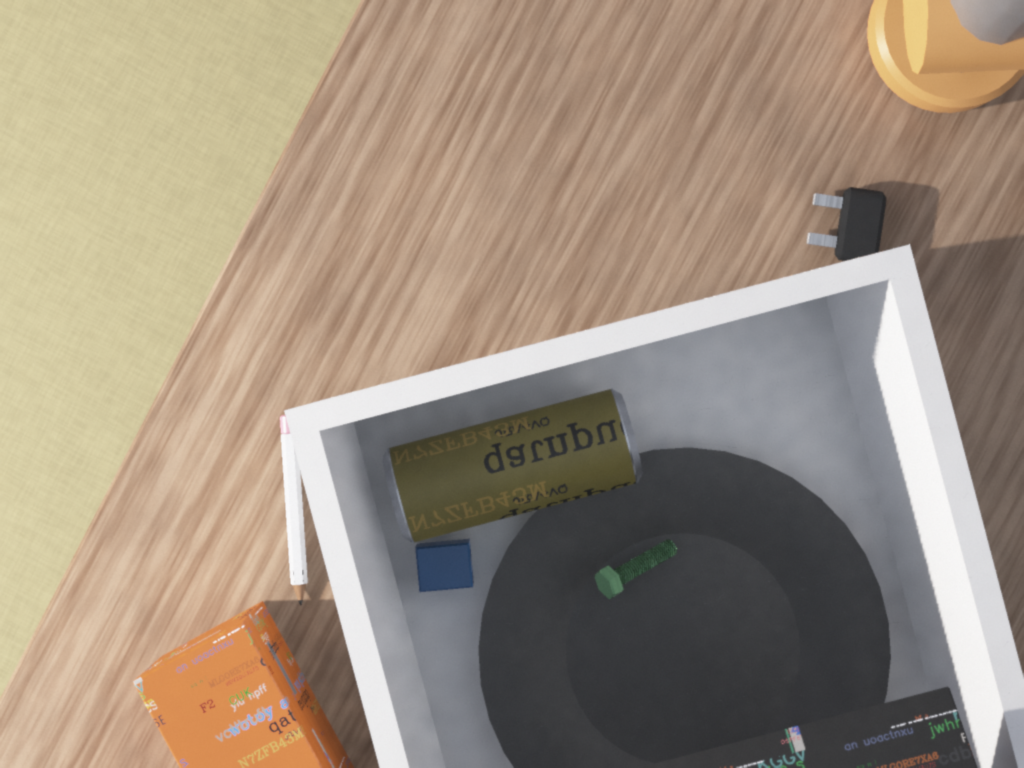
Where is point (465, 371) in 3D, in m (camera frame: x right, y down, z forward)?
(-0.022, -0.006, 1.042)

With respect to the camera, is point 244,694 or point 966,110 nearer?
point 244,694

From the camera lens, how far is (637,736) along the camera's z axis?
125.8 cm

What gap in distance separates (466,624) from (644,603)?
10.1cm

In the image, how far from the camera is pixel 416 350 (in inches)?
49.67

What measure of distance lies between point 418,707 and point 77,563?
22.1 centimetres

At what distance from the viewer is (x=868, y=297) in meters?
1.114

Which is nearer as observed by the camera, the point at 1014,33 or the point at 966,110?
the point at 1014,33

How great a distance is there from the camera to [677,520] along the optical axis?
125.3 cm

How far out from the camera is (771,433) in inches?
49.58

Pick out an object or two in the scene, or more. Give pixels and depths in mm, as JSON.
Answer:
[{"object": "block", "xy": [444, 565], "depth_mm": 1233}, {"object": "pencil", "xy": [294, 512], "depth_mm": 1254}]

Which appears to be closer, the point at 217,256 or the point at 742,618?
the point at 742,618

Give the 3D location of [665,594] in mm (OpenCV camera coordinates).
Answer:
(86, 118, 1257)

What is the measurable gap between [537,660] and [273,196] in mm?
299

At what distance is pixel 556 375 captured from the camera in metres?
1.259

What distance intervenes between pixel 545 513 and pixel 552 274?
5.29 inches

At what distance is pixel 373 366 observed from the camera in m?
1.262

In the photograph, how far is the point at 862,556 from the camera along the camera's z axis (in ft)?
4.079
